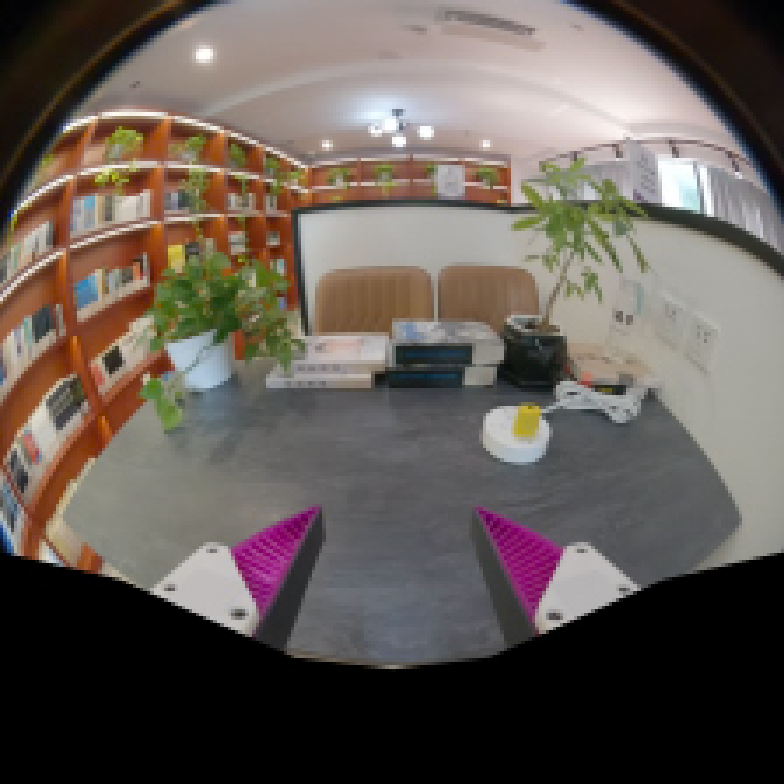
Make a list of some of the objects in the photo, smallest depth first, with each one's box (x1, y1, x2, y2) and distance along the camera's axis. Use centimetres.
1. yellow cylindrical object: [514, 406, 542, 441]; 36.8 cm
2. white round base: [483, 406, 553, 466]; 40.3 cm
3. potted plant: [504, 158, 648, 385]; 42.7 cm
4. potted plant: [140, 252, 304, 430]; 47.6 cm
5. white cable: [542, 382, 640, 424]; 48.9 cm
6. black plant pot: [500, 326, 567, 388]; 51.8 cm
7. book: [388, 318, 504, 368]; 52.9 cm
8. book: [567, 343, 662, 388]; 53.8 cm
9. book: [385, 364, 497, 388]; 55.4 cm
10. book: [266, 364, 374, 388]; 56.6 cm
11. white plant pot: [164, 329, 234, 392]; 58.8 cm
12. book: [290, 332, 388, 374]; 59.9 cm
13. brown leather chair: [312, 266, 434, 336]; 102.3 cm
14. brown leather chair: [438, 266, 539, 332]; 104.7 cm
15. potted plant: [374, 164, 396, 196]; 381.0 cm

